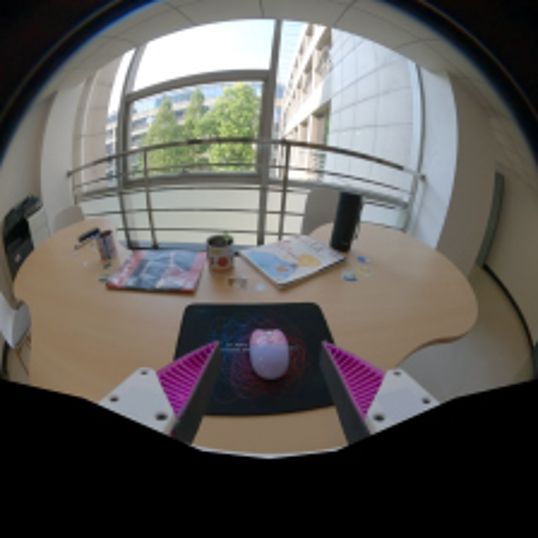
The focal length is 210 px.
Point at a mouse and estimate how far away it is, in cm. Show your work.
Location: (270, 349)
Endpoints: (250, 354), (289, 354)
Size in pixels = 289 - 250 = 39 px
Physical size ≈ 6.2 cm
Depth = focal length · physical size / size in pixels = 210 · 6.2 / 39 = 33.4 cm
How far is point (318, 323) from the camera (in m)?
0.424
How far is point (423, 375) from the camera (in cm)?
29.4
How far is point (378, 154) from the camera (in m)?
1.754
